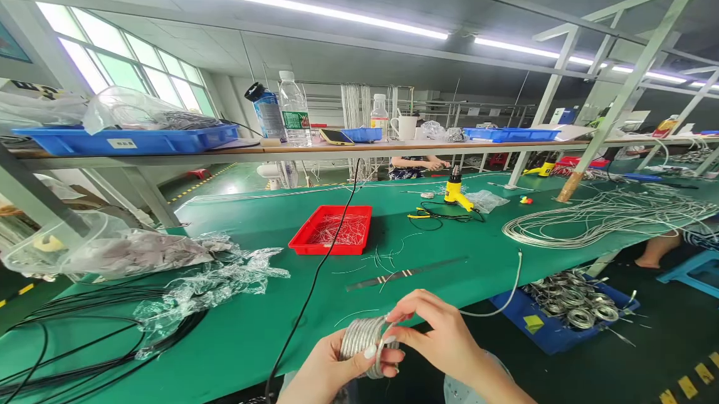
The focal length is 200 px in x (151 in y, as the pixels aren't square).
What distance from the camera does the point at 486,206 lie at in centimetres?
101.7

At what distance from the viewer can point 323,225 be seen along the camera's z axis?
0.898 metres

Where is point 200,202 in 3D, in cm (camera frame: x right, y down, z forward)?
(-87.3, 0.5, 126.9)

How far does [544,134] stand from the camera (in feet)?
2.586

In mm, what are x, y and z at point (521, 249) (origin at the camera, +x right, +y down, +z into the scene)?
(582, 228, 652)

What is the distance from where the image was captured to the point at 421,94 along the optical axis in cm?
629.9

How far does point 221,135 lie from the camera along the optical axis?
24.90 inches

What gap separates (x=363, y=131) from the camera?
66.3cm

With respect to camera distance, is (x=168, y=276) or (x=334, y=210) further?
(x=334, y=210)

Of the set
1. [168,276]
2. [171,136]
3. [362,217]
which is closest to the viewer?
[171,136]

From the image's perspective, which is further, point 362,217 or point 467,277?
point 362,217

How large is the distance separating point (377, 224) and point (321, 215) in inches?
9.98

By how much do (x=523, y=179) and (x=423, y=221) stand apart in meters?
1.591

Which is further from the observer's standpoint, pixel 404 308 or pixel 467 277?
pixel 467 277

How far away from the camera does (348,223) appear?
907 millimetres

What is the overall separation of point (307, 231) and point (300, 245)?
11.7cm

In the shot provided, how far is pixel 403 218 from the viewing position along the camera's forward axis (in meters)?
0.936

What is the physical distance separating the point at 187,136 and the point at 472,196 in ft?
4.112

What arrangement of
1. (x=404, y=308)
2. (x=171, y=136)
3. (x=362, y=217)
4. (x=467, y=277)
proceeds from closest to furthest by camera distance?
(x=404, y=308)
(x=171, y=136)
(x=467, y=277)
(x=362, y=217)

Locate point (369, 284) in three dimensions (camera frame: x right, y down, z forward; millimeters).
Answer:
(30, 303, 564)

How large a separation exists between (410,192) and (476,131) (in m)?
0.574

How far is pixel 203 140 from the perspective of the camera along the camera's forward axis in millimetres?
514

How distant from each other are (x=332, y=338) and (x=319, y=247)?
1.543 feet
